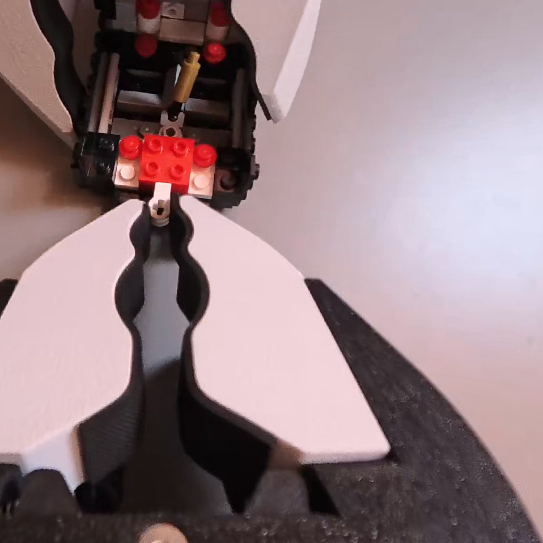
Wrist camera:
the spot at pixel 124,414 z distance from camera	6.9 cm.
the spot at pixel 538,152 z distance from camera	19.0 cm.
the spot at pixel 431,130 z distance from camera	18.3 cm.
the spot at pixel 470,450 z distance from camera	7.5 cm.
the spot at pixel 458,27 z distance from camera	19.5 cm.
